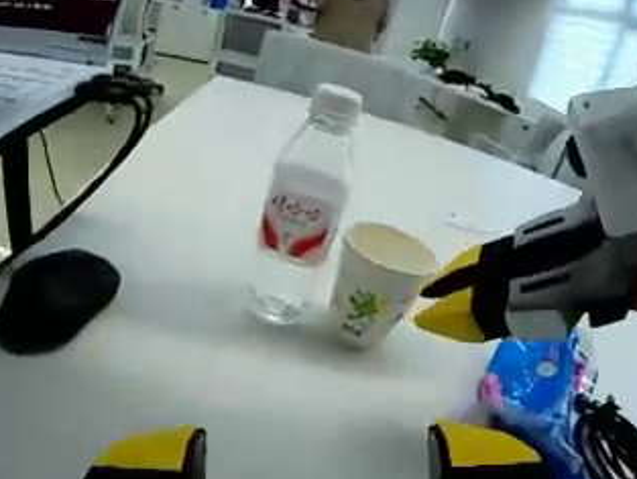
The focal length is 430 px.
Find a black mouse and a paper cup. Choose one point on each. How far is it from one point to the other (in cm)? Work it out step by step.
Black mouse: pixel (55, 298), depth ≈ 23.8 cm
Paper cup: pixel (377, 282), depth ≈ 28.9 cm
Difference in the image plane ≈ 20.9 cm
Depth difference = 28.9 - 23.8 = 5.1 cm
Total distance = √(difference in the image plane² + depth difference²) = √(20.9² + 5.1²) = 21.5 cm
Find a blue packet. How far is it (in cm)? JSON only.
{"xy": [534, 378], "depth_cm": 29.3}
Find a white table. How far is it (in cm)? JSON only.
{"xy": [265, 429], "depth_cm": 23.7}
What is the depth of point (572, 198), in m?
1.08
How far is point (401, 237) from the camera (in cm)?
33.4
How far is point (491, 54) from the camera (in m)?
4.99
